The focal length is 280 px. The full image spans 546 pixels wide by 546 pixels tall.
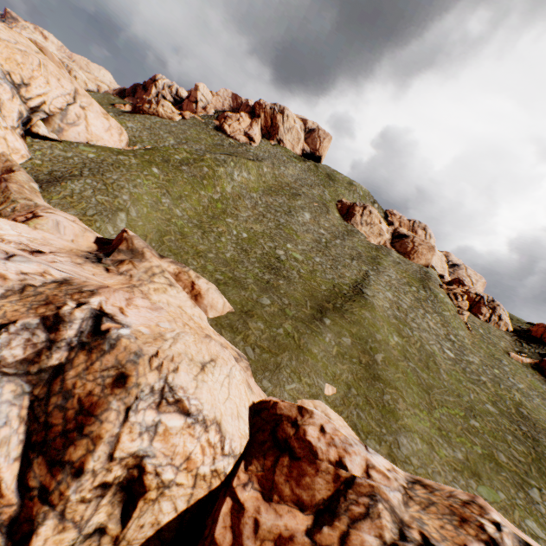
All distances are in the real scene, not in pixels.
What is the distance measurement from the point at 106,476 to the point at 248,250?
97.7ft

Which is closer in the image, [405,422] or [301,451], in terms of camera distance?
[301,451]

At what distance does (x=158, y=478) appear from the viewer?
366 inches

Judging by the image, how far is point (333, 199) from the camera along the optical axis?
233ft

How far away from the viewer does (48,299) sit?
10.5m

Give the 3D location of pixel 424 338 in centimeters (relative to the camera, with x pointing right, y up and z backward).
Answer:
(1856, -805, -3399)

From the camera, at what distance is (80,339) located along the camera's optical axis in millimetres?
10058

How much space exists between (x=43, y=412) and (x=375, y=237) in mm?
60701

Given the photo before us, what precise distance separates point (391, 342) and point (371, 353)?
4.34 m

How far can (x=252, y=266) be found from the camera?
33.7m

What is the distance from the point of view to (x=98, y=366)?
9683 millimetres

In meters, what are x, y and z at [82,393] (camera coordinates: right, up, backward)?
(-6.36, -4.02, -9.21)

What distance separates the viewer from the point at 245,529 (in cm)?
889

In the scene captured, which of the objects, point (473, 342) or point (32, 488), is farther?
point (473, 342)

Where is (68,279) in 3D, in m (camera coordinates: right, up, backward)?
(-9.28, -0.27, -12.53)

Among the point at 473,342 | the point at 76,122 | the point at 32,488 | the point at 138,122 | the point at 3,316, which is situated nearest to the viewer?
the point at 32,488

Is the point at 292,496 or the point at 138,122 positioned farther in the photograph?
the point at 138,122

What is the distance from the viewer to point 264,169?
6153 centimetres

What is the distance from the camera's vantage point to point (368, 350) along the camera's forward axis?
2640 cm

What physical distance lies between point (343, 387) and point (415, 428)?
573 centimetres

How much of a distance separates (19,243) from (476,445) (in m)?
34.9

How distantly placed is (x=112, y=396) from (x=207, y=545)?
560 centimetres

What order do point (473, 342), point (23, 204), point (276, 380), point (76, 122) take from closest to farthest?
point (276, 380) → point (23, 204) → point (76, 122) → point (473, 342)
